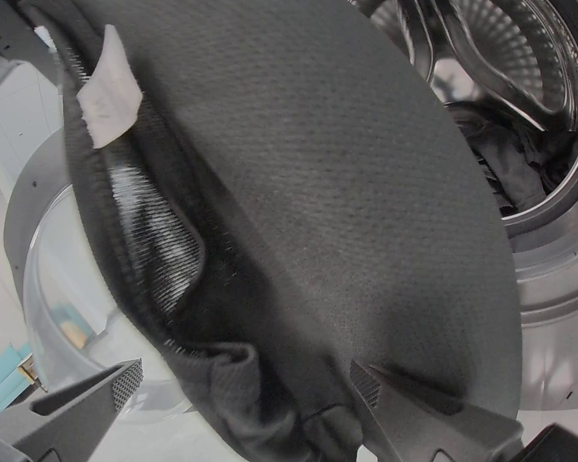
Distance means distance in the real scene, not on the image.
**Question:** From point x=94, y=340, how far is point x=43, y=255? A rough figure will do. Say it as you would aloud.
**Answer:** one hundred thirty-six millimetres

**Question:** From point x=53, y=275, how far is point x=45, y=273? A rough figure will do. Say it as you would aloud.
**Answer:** thirteen millimetres

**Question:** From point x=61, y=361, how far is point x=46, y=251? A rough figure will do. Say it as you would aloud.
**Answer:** one hundred eighty-five millimetres

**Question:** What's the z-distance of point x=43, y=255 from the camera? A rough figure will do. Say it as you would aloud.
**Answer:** one hundred seventy-one millimetres

